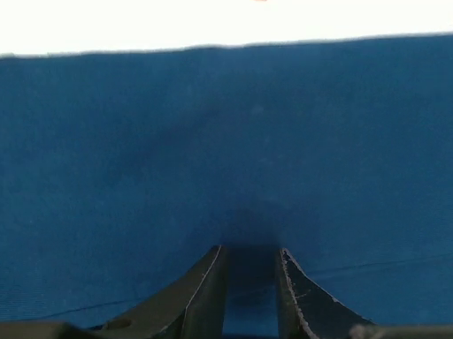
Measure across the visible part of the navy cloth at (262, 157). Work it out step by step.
Real size ≈ 12.6 cm
Edge pixels: (256, 47), (272, 336)
Size in the image = √((272 − 256)² + (336 − 47)²) = 289 px
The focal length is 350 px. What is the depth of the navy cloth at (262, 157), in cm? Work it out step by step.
Distance = focal length × real size / size in the image = 350 × 12.6 / 289 = 15.3 cm
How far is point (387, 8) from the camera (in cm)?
13.7
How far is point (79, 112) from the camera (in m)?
0.135
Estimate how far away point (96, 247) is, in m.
0.147
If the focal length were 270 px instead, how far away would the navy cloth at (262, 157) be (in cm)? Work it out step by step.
Distance = focal length × real size / size in the image = 270 × 12.6 / 289 = 11.8 cm
